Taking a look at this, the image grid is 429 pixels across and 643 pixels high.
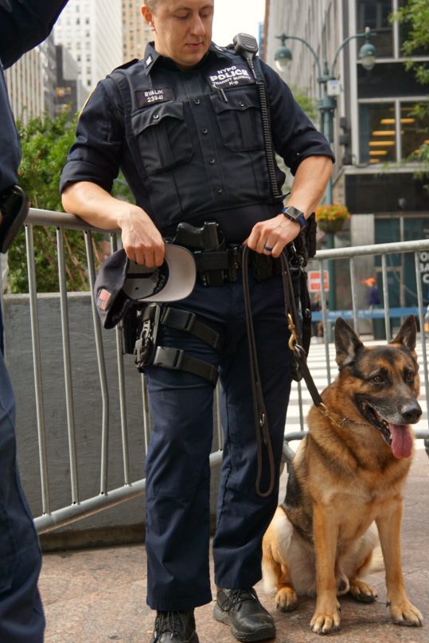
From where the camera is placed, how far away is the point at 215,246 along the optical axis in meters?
3.01

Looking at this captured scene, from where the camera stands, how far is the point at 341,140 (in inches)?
1260

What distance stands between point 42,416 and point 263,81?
149 centimetres

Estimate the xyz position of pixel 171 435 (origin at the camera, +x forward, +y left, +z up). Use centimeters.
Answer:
(294, 15, -39)

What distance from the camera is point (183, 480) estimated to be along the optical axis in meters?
2.96

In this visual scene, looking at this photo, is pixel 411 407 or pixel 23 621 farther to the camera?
pixel 411 407

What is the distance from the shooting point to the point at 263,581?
12.0ft

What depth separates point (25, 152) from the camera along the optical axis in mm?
7041

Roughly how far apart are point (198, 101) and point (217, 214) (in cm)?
41

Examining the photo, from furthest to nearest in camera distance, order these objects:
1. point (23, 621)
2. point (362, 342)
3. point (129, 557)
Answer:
1. point (129, 557)
2. point (362, 342)
3. point (23, 621)

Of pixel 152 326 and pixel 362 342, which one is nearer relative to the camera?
pixel 152 326

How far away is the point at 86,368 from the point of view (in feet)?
13.7

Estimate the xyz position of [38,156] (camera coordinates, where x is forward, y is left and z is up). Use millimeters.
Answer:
(7066, 1439, 1349)

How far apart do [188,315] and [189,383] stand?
0.78 ft

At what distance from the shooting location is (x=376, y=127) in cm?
3271

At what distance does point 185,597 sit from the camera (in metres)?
2.97

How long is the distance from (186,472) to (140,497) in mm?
1610

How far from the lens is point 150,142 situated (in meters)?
3.02

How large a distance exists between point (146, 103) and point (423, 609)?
86.4 inches

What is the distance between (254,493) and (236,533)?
166 millimetres

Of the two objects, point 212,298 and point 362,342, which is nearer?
point 212,298

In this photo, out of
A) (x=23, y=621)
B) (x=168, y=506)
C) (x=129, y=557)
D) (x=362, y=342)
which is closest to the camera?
(x=23, y=621)

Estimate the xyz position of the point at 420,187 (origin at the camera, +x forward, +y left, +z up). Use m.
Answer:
(31.73, -7.64, 4.96)
